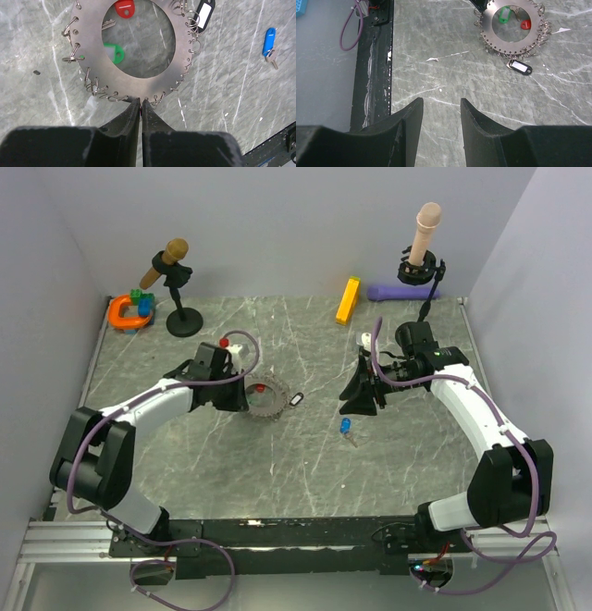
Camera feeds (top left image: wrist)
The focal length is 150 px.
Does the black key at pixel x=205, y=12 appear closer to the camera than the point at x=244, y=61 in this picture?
yes
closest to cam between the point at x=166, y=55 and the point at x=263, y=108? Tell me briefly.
The point at x=166, y=55 sits closer.
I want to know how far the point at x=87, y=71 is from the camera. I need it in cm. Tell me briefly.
It's roughly 16.6 centimeters from the lens.
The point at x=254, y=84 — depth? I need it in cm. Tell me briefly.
Maybe 28.0 centimeters.
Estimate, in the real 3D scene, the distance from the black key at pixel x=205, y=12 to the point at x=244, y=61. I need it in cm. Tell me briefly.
Approximately 11.9 centimeters.
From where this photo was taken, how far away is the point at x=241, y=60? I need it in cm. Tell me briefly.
About 25.1 centimeters.
